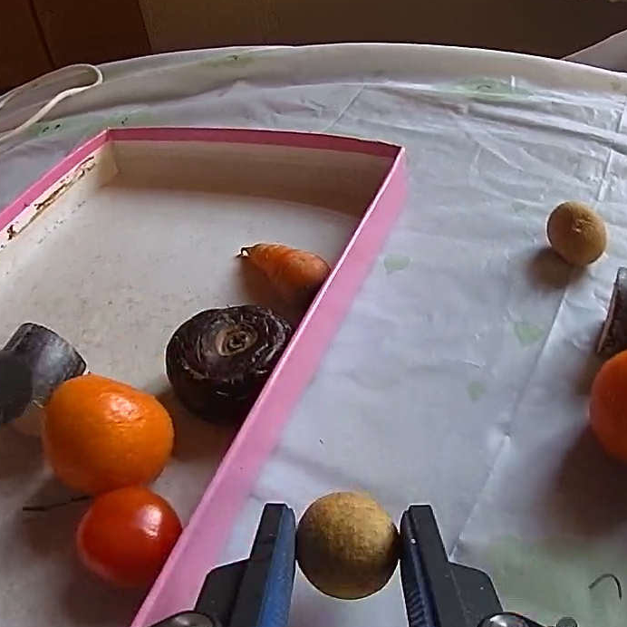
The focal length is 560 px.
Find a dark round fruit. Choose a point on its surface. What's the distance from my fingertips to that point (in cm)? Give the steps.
Where the fingertips would meet: pixel (348, 528), depth ≈ 12.9 cm
Dark round fruit: pixel (225, 352), depth ≈ 17.5 cm
Ahead = object depth - fingertip depth = 17.5 - 12.9 = 4.6 cm
Right of the fingertips ≈ -3.9 cm
Down from the fingertips ≈ -4.3 cm
Distance = √(ahead² + right² + down²) = √(4.6² + (-3.9)² + (-4.3)²) = 7.4 cm
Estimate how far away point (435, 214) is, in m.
0.256
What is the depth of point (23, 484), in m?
0.170
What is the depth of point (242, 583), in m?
0.091
